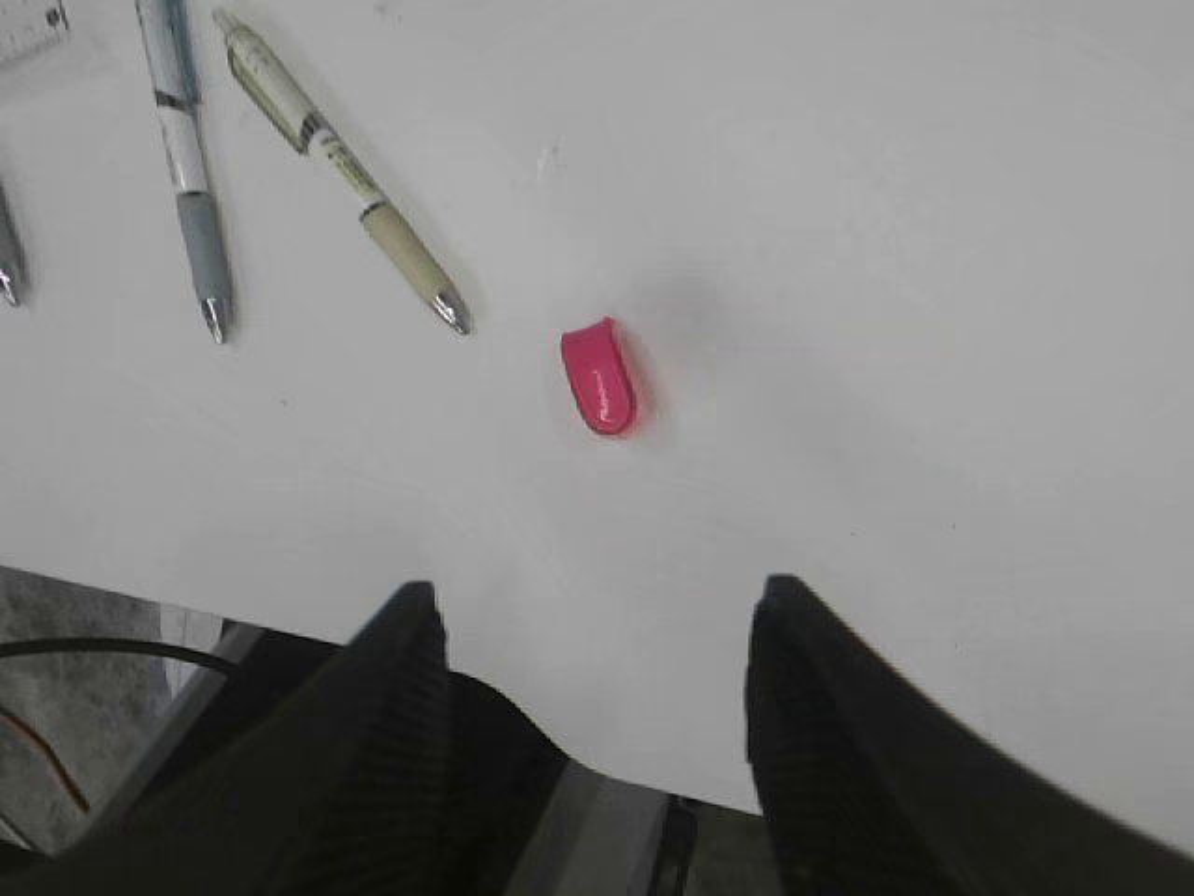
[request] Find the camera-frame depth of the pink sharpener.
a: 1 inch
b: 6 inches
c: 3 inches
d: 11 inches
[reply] d
